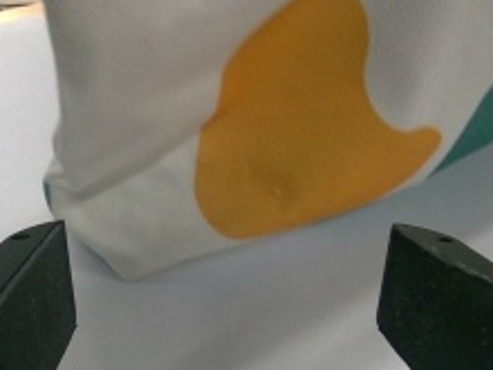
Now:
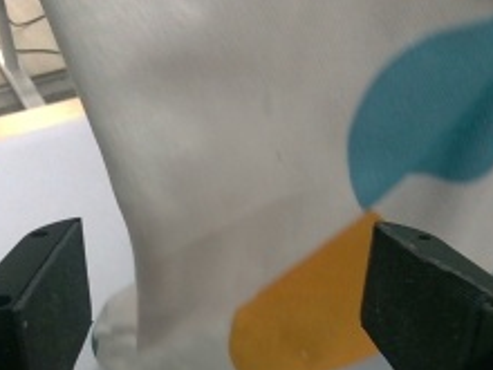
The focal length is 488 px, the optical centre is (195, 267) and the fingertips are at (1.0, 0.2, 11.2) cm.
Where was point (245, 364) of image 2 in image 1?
[213, 208]
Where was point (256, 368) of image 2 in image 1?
[227, 213]
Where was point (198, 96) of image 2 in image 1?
out of view
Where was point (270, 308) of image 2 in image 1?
[236, 135]
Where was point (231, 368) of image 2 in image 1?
[199, 215]
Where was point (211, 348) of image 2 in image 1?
[174, 190]
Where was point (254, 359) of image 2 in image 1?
[223, 202]
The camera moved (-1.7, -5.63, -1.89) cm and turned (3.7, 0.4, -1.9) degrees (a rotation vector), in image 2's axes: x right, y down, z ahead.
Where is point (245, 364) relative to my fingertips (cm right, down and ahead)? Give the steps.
Same point in image 1: (213, 208)
Lens distortion: small
Corrected for the turn = (213, 208) rotated by (-3.7, -0.4, 1.9) degrees = (211, 240)
Disparity in y = 240 - 364 = -124 px
Pixels from centre = 240 - 267 = -27 px
Depth = (focal length * move down - pixels from centre * move ahead) / disparity = (488 * (-5.63) - (-27) * (-1.89)) / (-124) = (-2747.44 - 51.03) / (-124) = -2798.47 / (-124) = 22.6 cm
Right of the camera = (x - centre x) * depth / focal length = (245 - 195) * 22.6 / 488 = 2.3 cm
Down from the camera = (y - centre y) * depth / focal length = (364 - 267) * 22.6 / 488 = 4.5 cm
From the fingertips = (right, down, depth) - fingertips = (2.3, 4.5, 22.6) - (1.0, 0.2, 11.2) = (1.3, 4.3, 11.4) cm
Would the fingertips close on that exact spot? no
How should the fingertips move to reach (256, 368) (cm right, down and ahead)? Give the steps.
Same point in image 1: (227, 213)
Lens distortion: small
Corrected for the turn = (227, 213) rotated by (-3.7, -0.4, 1.9) degrees = (225, 246)
Disparity in y = 246 - 368 = -122 px
Pixels from centre = 246 - 267 = -21 px
Depth = (focal length * move down - pixels from centre * move ahead) / disparity = (488 * (-5.63) - (-21) * (-1.89)) / (-122) = (-2747.44 - 39.69) / (-122) = -2787.13 / (-122) = 22.8 cm
Right of the camera = (x - centre x) * depth / focal length = (256 - 195) * 22.8 / 488 = 2.9 cm
Down from the camera = (y - centre y) * depth / focal length = (368 - 267) * 22.8 / 488 = 4.7 cm
From the fingertips = (right, down, depth) - fingertips = (2.9, 4.7, 22.8) - (1.0, 0.2, 11.2) = (1.9, 4.5, 11.6) cm
Would the fingertips close on that exact spot? no
